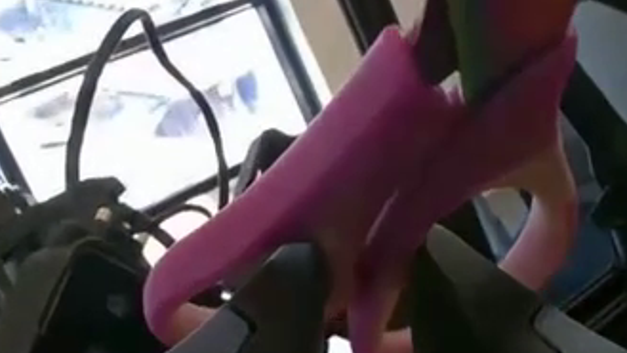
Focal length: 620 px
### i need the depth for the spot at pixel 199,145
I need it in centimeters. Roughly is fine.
331 centimeters

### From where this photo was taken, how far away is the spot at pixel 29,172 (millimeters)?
2888 millimeters

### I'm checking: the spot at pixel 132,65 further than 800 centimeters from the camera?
no

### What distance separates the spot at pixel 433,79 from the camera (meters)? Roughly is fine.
0.09 meters

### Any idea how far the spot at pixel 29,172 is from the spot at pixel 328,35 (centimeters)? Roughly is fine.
164 centimeters

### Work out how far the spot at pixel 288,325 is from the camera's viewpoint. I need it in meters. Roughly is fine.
0.07 meters

